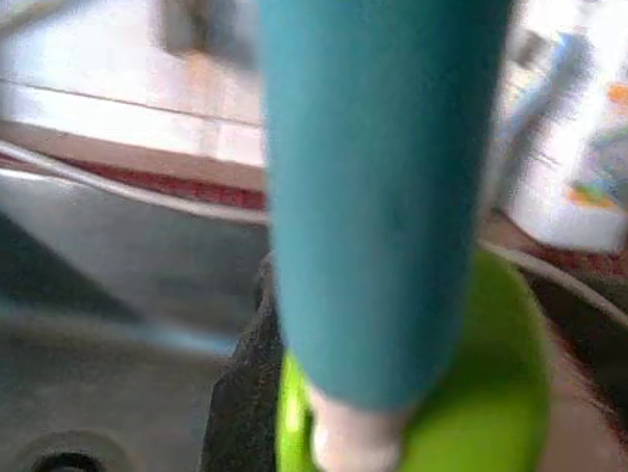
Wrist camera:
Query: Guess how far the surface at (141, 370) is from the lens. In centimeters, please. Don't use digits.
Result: forty-five centimetres
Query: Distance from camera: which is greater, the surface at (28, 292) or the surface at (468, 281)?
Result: the surface at (28, 292)
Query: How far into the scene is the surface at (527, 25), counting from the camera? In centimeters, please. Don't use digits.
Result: forty-eight centimetres
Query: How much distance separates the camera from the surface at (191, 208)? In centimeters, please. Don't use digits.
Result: forty-three centimetres
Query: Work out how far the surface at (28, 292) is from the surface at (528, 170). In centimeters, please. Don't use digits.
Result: forty-three centimetres
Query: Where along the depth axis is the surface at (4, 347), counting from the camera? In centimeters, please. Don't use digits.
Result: forty-four centimetres
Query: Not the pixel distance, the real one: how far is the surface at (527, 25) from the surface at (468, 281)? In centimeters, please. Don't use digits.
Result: forty-nine centimetres
